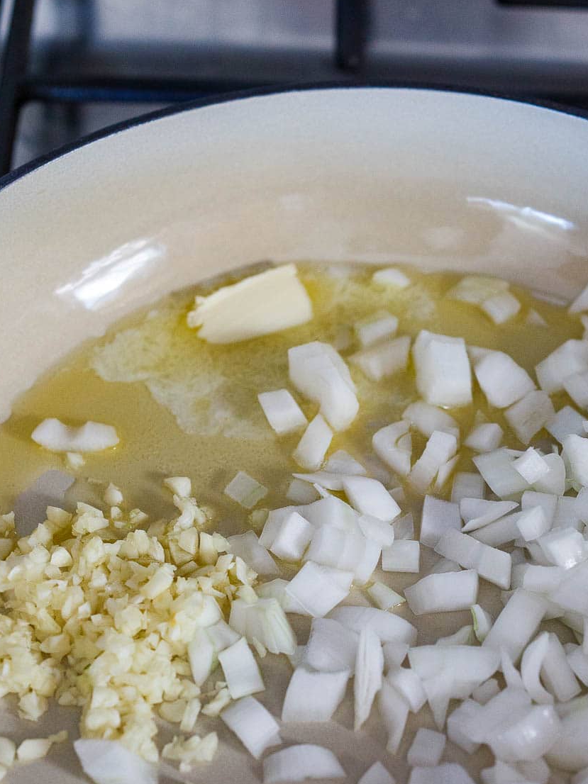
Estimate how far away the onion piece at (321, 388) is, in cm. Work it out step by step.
Opposite edges: (291, 348), (355, 418)
Actual span ≈ 2.2 cm
Span in the image = √((355 − 291)² + (418 − 348)²) = 95 px
Focal length ≈ 1620 px
Depth = focal length × actual span / span in the image = 1620 × 2.2 / 95 = 37.5 cm
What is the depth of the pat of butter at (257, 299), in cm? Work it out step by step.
Opposite edges: (188, 325), (305, 290)
Actual span ≈ 2.9 cm
Span in the image = √((305 − 188)² + (325 − 290)²) = 122 px
Depth = focal length × actual span / span in the image = 1620 × 2.9 / 122 = 38.5 cm
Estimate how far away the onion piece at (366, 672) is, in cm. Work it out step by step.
Opposite edges: (368, 626), (358, 729)
Actual span ≈ 2.1 cm
Span in the image = √((368 − 358)² + (729 − 626)²) = 103 px
Depth = focal length × actual span / span in the image = 1620 × 2.1 / 103 = 33.0 cm
